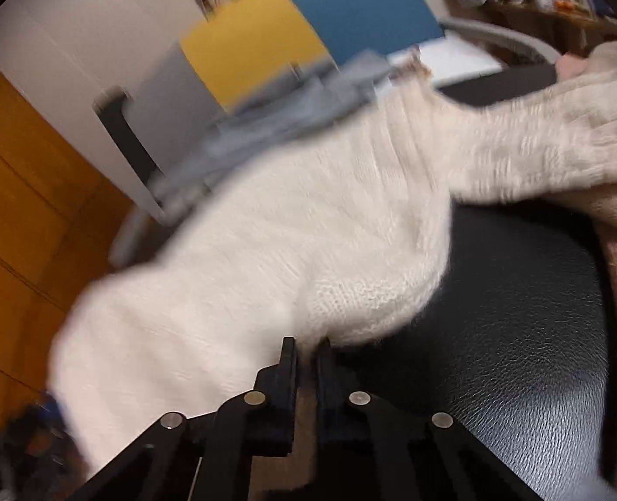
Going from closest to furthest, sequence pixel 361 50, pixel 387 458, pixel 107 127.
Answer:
pixel 387 458, pixel 361 50, pixel 107 127

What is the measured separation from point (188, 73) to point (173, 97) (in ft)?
0.356

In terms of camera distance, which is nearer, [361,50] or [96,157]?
[361,50]

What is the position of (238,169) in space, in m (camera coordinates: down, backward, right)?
(-0.214, -0.667, -0.181)

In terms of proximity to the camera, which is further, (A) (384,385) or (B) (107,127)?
(B) (107,127)

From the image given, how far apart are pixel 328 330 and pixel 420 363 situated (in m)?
0.051

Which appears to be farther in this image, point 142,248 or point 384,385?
point 142,248

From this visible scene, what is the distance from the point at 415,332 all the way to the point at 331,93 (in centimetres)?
63.6

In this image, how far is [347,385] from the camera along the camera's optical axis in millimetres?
80

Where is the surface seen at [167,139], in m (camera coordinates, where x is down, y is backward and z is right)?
(-0.437, -0.864, -0.530)

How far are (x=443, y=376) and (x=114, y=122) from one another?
4.459 ft

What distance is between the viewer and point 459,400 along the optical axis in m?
0.097

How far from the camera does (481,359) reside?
103mm

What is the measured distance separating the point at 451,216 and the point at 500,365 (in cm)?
10.1

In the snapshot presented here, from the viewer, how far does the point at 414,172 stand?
0.183 m

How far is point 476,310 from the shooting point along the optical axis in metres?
0.119

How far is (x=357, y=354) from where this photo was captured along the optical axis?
0.452ft

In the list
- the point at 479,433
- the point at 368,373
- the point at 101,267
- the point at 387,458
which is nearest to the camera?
the point at 387,458

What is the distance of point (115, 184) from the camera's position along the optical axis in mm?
1253

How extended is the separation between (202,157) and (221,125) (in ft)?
0.399

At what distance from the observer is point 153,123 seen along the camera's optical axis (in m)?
0.829

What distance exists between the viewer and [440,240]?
14.7 cm

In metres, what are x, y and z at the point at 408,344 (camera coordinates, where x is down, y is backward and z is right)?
(0.048, -0.128, 0.053)
